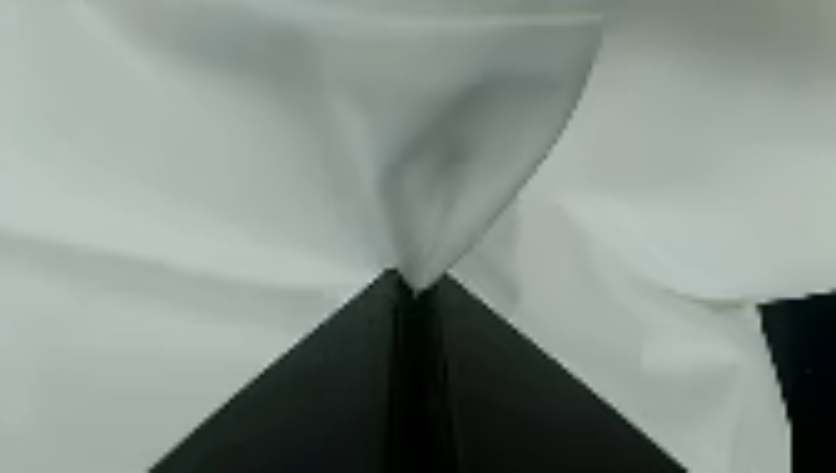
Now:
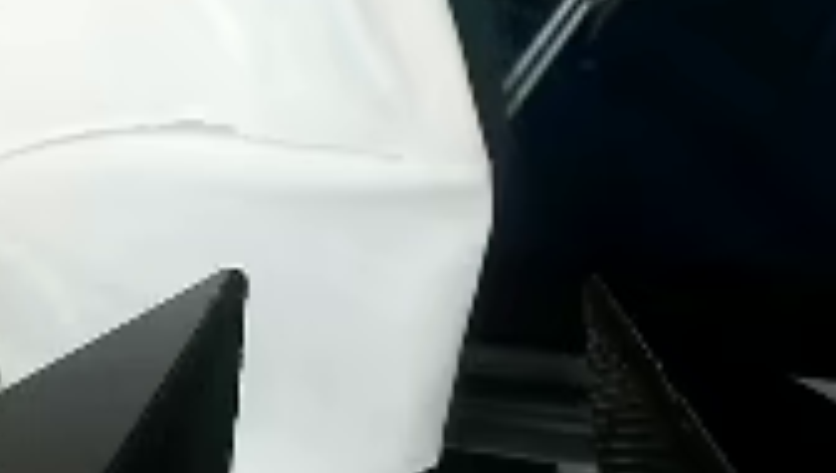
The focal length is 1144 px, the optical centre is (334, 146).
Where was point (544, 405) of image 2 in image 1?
out of view
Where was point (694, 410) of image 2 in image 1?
on the gripper
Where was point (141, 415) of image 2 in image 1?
on the gripper
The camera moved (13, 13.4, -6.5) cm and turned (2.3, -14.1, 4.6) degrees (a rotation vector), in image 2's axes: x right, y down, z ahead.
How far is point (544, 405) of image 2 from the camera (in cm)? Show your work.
Same point in image 1: out of view, so can't triangulate
Estimated depth ≈ 38.1 cm
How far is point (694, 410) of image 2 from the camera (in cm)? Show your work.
Same point in image 1: it moves with the camera, so can't triangulate
Estimated depth ≈ 13.8 cm
